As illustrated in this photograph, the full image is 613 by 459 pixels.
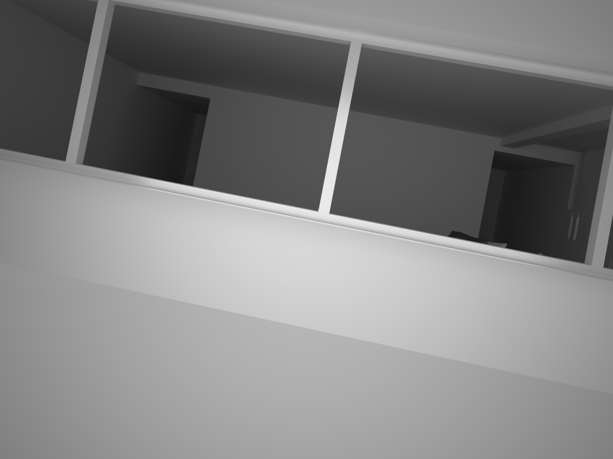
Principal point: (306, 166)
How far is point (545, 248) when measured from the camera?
9804mm

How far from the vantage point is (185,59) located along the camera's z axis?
7.57 m

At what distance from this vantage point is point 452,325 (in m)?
4.05

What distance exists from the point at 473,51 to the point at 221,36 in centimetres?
300

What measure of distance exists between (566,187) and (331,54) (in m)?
6.02

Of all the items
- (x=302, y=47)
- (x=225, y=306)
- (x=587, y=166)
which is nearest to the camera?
(x=225, y=306)

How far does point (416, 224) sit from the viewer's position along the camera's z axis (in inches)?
369

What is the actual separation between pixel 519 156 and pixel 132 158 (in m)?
7.27

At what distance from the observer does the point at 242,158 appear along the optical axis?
9646 mm

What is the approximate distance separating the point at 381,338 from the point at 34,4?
5.19 metres

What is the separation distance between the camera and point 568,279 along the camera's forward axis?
4.00 meters

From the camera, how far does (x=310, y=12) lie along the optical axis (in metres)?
4.21

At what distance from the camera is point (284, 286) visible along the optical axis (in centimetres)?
415

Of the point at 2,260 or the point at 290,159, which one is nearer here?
the point at 2,260

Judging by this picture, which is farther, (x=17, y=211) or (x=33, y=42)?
(x=33, y=42)

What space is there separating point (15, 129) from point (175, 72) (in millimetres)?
2997

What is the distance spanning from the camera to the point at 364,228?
381 centimetres

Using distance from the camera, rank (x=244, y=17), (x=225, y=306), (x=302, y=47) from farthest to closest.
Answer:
(x=302, y=47)
(x=225, y=306)
(x=244, y=17)

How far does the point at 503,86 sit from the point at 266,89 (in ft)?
14.3

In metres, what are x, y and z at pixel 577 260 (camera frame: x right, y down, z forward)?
(4.35, 1.51, 8.46)

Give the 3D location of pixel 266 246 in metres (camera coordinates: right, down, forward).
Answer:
(-0.32, 0.64, 4.17)

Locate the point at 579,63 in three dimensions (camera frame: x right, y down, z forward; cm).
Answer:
(210, -79, 405)
